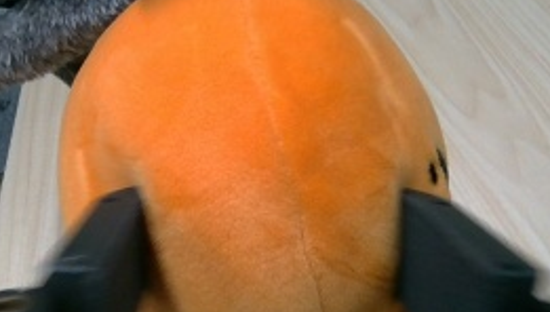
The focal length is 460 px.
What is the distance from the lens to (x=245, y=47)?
91 mm

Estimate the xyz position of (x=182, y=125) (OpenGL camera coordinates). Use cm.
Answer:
(-1.8, 0.6, -8.9)

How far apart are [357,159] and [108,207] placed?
0.049 m

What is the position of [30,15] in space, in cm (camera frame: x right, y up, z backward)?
(-8.1, 4.7, -14.8)

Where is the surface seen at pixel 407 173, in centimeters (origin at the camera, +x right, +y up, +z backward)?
(2.7, -0.4, -9.7)

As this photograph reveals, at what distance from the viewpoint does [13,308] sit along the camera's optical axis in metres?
0.059

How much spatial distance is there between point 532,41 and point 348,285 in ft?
0.830

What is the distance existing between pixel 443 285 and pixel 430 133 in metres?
0.040

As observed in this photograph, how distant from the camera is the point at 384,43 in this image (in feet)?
0.359

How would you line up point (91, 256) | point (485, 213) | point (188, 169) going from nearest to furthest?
1. point (91, 256)
2. point (188, 169)
3. point (485, 213)

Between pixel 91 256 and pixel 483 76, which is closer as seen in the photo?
pixel 91 256

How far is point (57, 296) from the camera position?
0.063 m

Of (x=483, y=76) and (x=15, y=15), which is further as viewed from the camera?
(x=483, y=76)

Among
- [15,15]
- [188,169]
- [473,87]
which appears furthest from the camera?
[473,87]

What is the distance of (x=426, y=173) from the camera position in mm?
101

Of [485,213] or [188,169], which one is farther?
[485,213]

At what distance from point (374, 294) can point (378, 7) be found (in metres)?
0.255

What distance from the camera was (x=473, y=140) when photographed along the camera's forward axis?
0.761 ft

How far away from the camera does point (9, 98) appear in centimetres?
124.8

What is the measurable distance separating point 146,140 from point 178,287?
0.098 ft

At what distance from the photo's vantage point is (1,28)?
149mm

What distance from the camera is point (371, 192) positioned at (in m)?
0.092

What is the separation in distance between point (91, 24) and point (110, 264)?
104 mm
